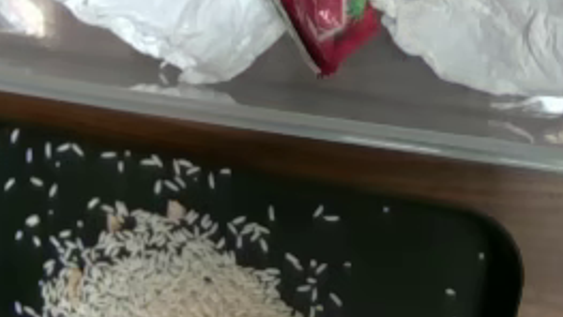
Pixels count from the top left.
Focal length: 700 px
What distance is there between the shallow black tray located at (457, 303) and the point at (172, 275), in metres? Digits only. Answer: 0.131
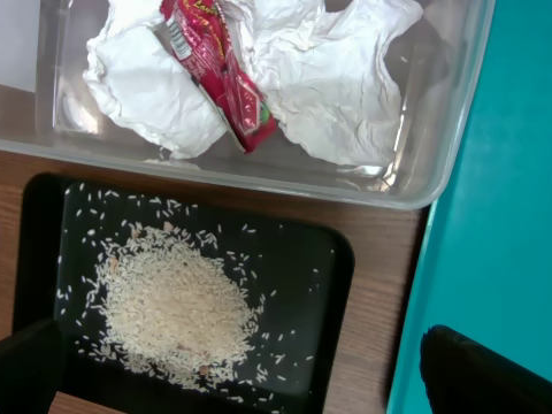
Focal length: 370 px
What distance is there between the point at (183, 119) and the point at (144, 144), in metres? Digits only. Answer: 0.047
